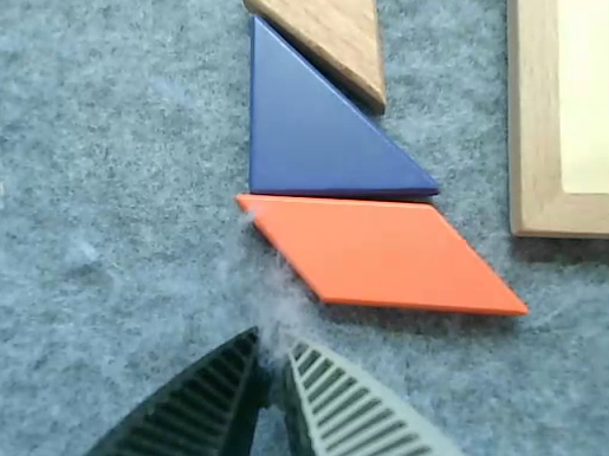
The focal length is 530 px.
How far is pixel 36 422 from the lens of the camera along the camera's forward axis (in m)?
0.132

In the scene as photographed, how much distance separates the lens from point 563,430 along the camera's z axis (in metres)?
0.126

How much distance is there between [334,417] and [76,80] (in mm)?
112

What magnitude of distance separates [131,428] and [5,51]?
11.4cm

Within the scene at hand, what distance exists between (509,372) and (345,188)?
0.060 meters

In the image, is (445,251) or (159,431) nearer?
(159,431)

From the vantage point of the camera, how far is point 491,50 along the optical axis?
142mm

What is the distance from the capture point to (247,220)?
13.5cm

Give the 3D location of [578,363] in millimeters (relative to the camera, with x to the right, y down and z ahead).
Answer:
(66, 33, 128)

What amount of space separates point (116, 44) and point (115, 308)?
7.1cm

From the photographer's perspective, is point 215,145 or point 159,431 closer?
point 159,431

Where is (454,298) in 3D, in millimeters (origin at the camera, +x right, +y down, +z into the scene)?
(35, 16, 123)

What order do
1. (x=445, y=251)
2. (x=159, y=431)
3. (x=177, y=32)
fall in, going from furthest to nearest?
(x=177, y=32) > (x=445, y=251) > (x=159, y=431)

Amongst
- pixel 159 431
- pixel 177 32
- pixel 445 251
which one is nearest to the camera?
pixel 159 431

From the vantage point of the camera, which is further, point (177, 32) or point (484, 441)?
point (177, 32)

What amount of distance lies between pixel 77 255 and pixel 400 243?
82 millimetres

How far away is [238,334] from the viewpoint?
127 millimetres

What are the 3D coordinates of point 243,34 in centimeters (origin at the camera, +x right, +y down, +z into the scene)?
(-1.6, -5.2, 14.6)

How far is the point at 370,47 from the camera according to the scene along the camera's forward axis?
13.4 centimetres

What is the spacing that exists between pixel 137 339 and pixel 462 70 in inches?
4.28

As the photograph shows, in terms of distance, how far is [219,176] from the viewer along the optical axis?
0.140 meters

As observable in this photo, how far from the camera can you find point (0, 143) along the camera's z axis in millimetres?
145

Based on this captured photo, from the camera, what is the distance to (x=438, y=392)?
12.8cm
